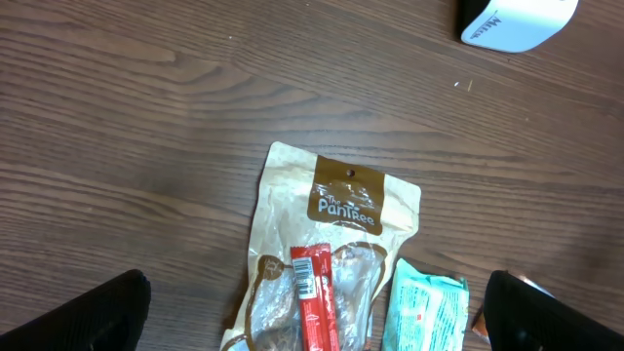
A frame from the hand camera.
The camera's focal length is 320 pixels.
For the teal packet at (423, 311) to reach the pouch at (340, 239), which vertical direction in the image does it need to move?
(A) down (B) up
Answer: B
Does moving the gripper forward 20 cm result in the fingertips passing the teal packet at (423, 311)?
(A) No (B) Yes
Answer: B
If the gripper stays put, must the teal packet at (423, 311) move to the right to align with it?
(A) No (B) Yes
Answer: A
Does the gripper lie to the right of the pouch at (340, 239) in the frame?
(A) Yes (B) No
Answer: B
